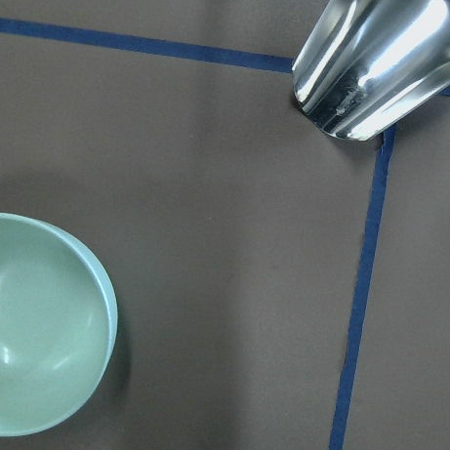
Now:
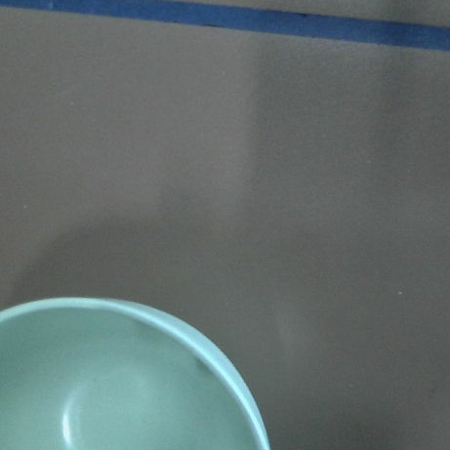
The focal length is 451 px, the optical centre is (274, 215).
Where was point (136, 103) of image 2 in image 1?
[40, 94]
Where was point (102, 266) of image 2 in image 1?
[20, 202]
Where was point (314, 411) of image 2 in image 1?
[158, 292]
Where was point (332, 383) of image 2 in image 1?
[169, 274]
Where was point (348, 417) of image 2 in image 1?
[179, 295]
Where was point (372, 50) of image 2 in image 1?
[192, 64]
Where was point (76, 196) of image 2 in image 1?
[1, 155]
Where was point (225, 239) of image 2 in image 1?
[100, 184]
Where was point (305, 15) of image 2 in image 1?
[149, 39]
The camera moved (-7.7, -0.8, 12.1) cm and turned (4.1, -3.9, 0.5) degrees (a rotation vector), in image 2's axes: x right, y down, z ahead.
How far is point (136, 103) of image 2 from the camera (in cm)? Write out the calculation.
Same point in image 1: (40, 94)
Lens distortion: small
Corrected for the turn = (40, 94) rotated by (-4.1, 3.9, -0.5) degrees = (80, 133)
Parallax in x = 80 - 136 = -56 px
Pixels from centre = 80 - 274 = -194 px
Depth = (focal length * move right - pixels from centre * move ahead) / parallax = (451 * (-7.7) - (-194) * 12.1) / (-56) = (-3472.7 - (-2347.4)) / (-56) = -1125.3 / (-56) = 20.1 cm
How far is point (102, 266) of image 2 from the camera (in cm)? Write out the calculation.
Same point in image 1: (20, 202)
Lens distortion: small
Corrected for the turn = (20, 202) rotated by (-4.1, 3.9, -0.5) degrees = (59, 236)
Parallax in x = 59 - 102 = -43 px
Pixels from centre = 59 - 274 = -215 px
Depth = (focal length * move right - pixels from centre * move ahead) / parallax = (451 * (-7.7) - (-215) * 12.1) / (-43) = (-3472.7 - (-2601.5)) / (-43) = -871.2 / (-43) = 20.3 cm
